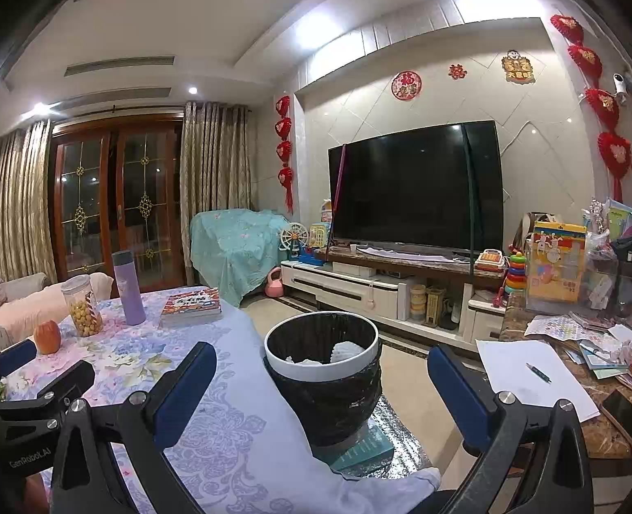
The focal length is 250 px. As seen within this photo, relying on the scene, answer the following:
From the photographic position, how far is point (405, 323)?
1.294m

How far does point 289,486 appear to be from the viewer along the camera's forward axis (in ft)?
0.523

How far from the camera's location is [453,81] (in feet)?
3.727

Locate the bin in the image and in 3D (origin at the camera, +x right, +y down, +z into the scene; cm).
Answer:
[322, 368], at (0.9, 15.7, 33.2)

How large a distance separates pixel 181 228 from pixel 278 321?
1789 mm

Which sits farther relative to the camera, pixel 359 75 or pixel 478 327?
pixel 359 75

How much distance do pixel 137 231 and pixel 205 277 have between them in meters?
1.112

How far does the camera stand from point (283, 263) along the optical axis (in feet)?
7.136

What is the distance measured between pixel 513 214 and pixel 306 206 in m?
1.761

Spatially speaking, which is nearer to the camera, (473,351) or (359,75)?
(473,351)

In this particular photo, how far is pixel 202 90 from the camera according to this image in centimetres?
215.3

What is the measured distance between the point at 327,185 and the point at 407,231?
97.3 cm

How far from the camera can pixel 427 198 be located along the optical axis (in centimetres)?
128.1

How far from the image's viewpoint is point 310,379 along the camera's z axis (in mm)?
337

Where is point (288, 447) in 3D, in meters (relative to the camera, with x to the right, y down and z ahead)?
(-0.031, 0.202, 0.210)

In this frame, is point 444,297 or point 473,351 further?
point 444,297

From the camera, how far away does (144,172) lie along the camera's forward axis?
7.624 ft

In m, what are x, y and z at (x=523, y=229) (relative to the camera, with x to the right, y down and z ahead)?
(1.051, -0.157, 0.954)
